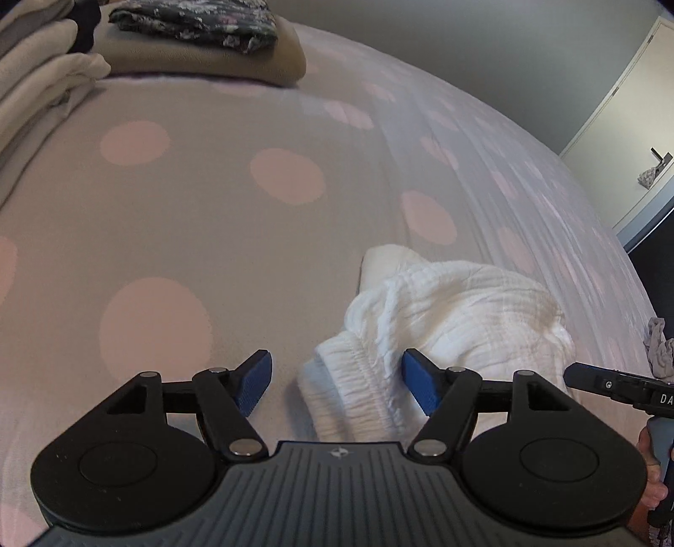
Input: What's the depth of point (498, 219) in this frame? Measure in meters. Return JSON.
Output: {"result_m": 0.388}
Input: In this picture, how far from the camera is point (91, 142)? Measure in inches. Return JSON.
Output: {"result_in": 8.0}
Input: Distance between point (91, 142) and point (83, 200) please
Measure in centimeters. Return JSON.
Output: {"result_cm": 8.3}
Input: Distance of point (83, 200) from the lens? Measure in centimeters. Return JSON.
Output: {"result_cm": 17.5}
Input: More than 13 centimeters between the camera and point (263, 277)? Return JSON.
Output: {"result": true}
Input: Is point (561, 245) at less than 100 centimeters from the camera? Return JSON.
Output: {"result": true}
